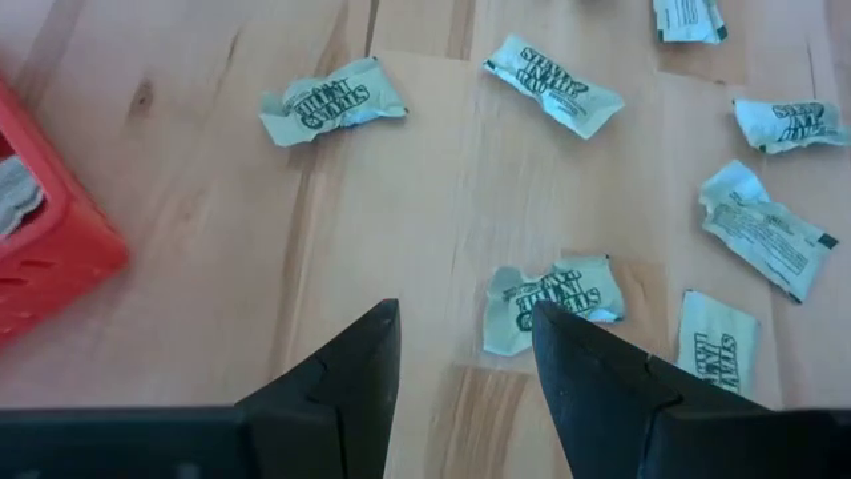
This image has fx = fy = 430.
Seen from the wrist camera, the small packet at pixel (577,101) is offset from the fingertips by 50 millimeters to the right.
The left-right offset of the red basket at pixel (63,252) with respect to the end effector is 106 millimeters to the left.
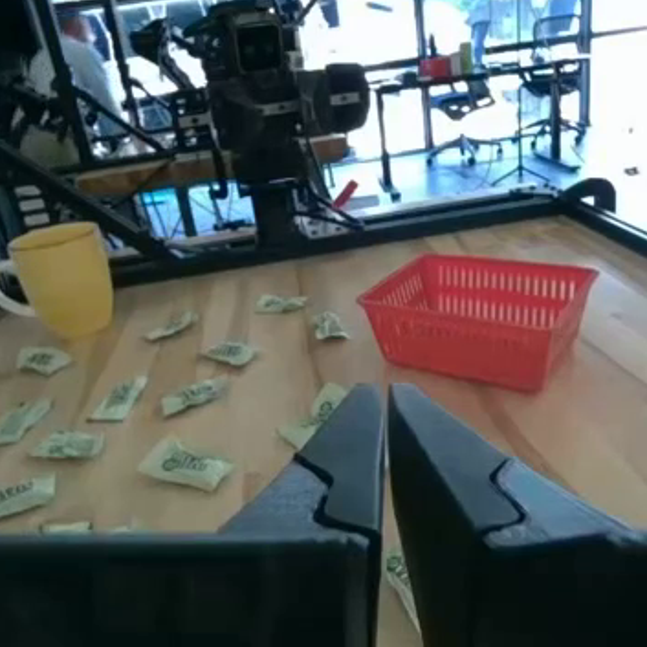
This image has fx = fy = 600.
Seen from the wrist camera, the red basket at pixel (455,318) is offset from the fingertips by 68 millimeters to the right.
The left-right offset of the small packet at pixel (173,464) with respect to the end effector is 115 millimeters to the left.
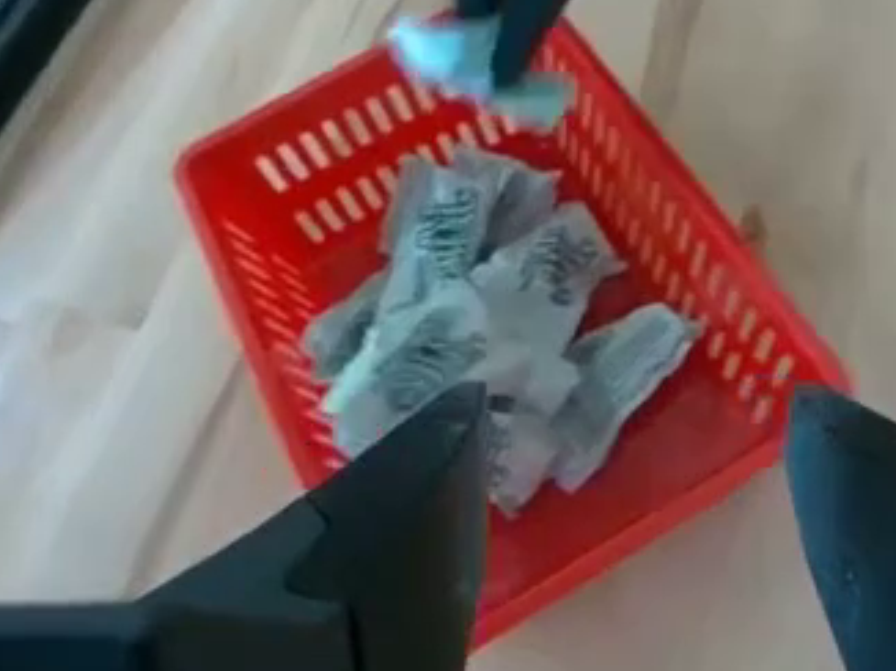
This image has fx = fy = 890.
Seen from the wrist camera, the red basket at pixel (287,177) is offset from the fingertips by 90 millimeters to the left.
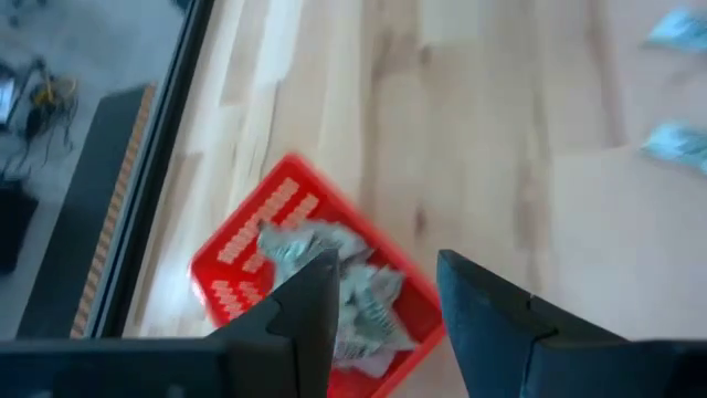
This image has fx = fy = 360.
Seen from the wrist camera, the red basket at pixel (293,197) is offset from the fingertips by 57 millimeters to the left.
